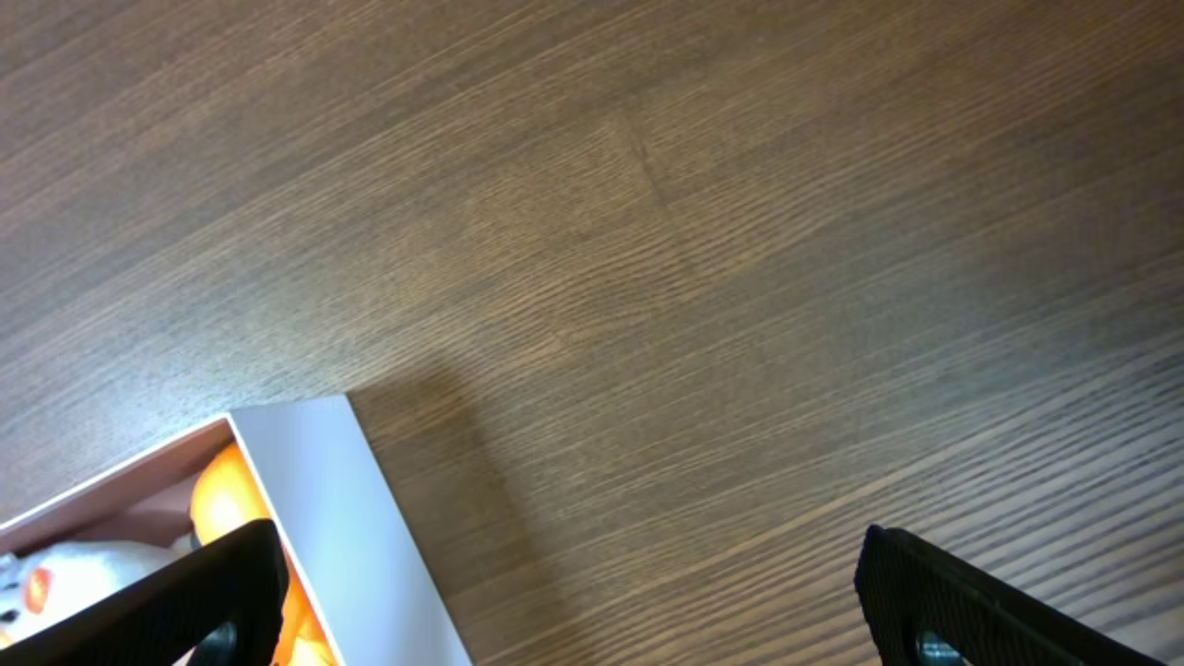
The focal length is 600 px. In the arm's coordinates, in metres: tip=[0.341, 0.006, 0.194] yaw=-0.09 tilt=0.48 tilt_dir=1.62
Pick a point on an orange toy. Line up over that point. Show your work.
Orange toy: pixel (228, 505)
Going straight down, the gripper lands at: (618, 420)
Offset right in the image ≈ -0.164 m
Offset up in the image ≈ -0.034 m
Image right, in the arm's axes = (cos(yaw), sin(yaw)) = (cos(-0.09), sin(-0.09)) = (0.996, -0.090)
Image up, in the arm's axes = (-sin(yaw), cos(yaw)) = (0.090, 0.996)
Move = offset right × image right + offset up × image up = -0.164 × (0.996, -0.090) + (-0.034) × (0.090, 0.996) = (-0.166, -0.019) m
Goal = tip + move = (0.341, 0.006) + (-0.166, -0.019) = (0.175, -0.013) m
Distance to move = √((-0.166)² + (-0.019)²) = 0.167 m
Lined up before moving (within 0.02 m)? 0.167 ≥ 0.02, so no
